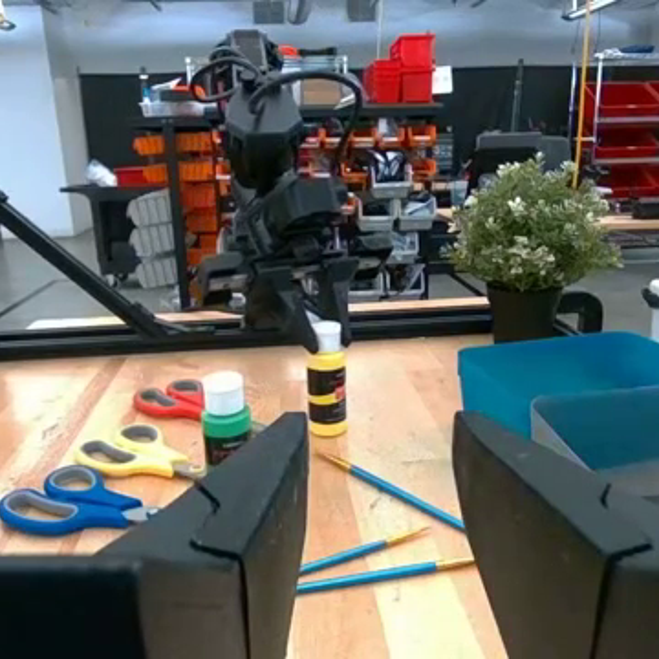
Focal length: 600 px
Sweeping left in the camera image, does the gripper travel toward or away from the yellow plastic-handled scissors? toward
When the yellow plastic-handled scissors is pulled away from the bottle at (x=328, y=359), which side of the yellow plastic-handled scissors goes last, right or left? right
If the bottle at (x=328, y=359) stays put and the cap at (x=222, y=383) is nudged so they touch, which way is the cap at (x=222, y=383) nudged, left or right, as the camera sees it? right
